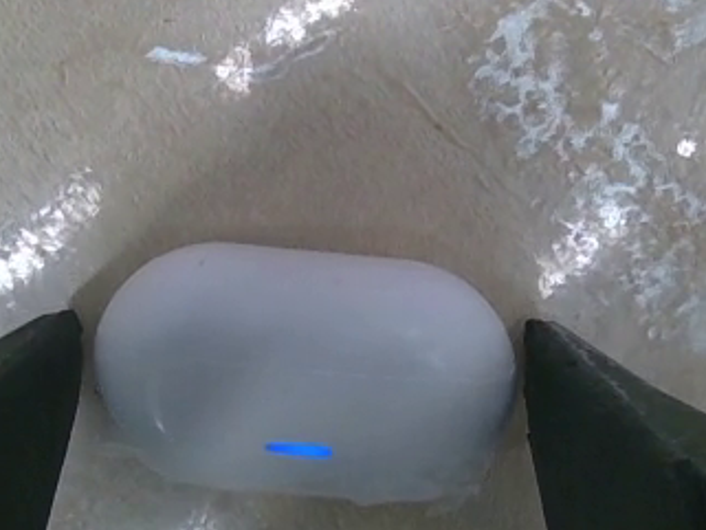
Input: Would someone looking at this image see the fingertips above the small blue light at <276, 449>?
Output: yes
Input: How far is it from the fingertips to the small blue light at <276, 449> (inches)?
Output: 0.9 inches
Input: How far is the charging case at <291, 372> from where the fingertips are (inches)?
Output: 0.7 inches
